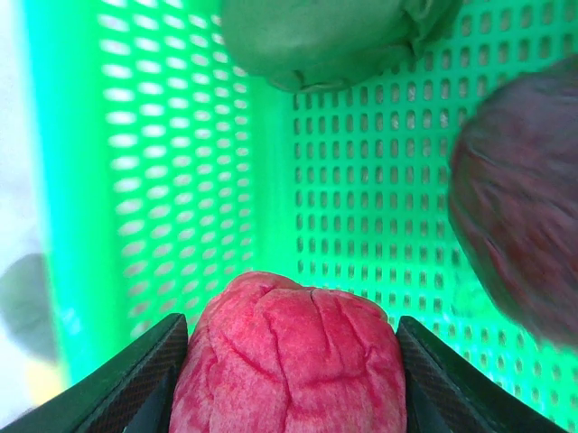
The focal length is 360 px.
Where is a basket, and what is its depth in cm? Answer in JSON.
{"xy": [190, 176], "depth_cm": 13.9}
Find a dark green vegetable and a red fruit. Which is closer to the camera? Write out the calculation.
Dark green vegetable: at (310, 45), depth: about 11.2 cm
Red fruit: at (287, 356), depth: about 7.9 cm
Depths: 7.9 < 11.2
Closer to the camera: red fruit
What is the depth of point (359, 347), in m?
0.083
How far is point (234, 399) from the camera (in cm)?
7.6
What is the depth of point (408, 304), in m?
0.167
